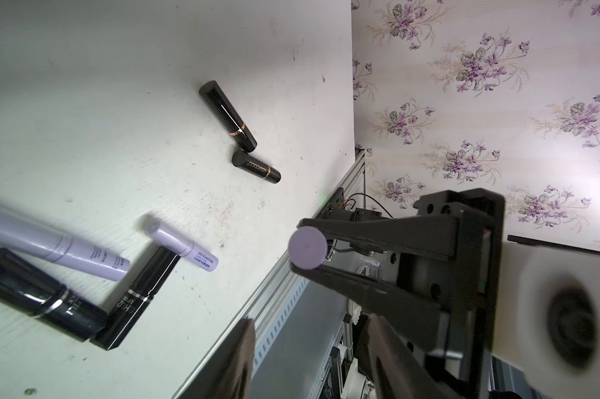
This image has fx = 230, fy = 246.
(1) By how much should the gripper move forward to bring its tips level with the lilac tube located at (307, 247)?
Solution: About 0.016 meters along the axis.
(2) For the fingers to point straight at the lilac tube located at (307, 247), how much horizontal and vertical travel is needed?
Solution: Move 0.003 meters to the left and 0.027 meters up to align with the lilac tube located at (307, 247).
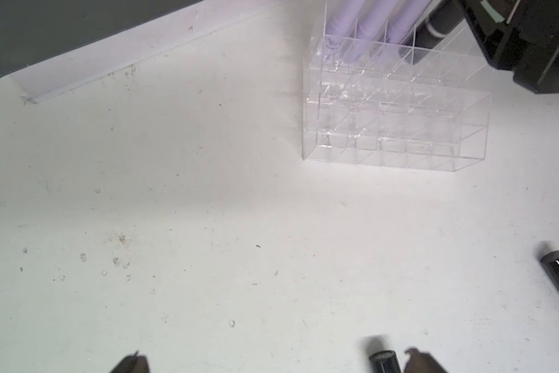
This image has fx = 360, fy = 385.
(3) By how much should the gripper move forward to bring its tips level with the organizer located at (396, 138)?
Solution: About 0.238 meters along the axis.
